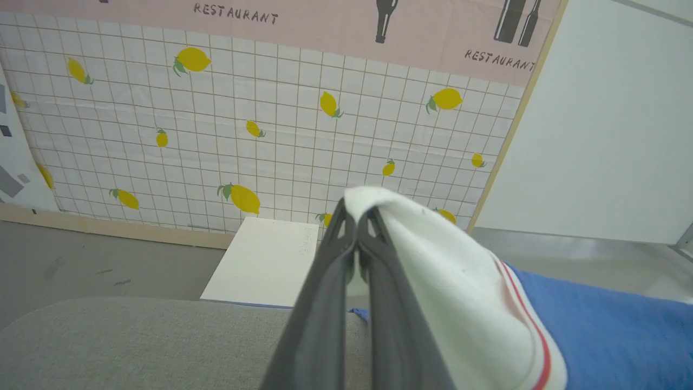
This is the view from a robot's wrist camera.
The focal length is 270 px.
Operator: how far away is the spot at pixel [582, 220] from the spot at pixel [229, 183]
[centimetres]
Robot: About 135.3 centimeters
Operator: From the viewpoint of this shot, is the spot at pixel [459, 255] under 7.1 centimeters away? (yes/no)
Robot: No
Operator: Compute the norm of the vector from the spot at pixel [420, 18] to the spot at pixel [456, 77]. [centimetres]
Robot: About 15.5 centimeters
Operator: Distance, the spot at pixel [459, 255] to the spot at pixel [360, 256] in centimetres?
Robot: About 6.1 centimeters
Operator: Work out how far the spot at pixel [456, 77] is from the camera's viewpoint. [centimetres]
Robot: About 61.7 centimeters
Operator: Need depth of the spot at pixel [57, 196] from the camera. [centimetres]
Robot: About 76.4 centimeters
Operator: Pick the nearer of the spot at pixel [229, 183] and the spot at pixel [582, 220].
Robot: The spot at pixel [229, 183]
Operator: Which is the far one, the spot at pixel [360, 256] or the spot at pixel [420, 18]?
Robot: The spot at pixel [420, 18]
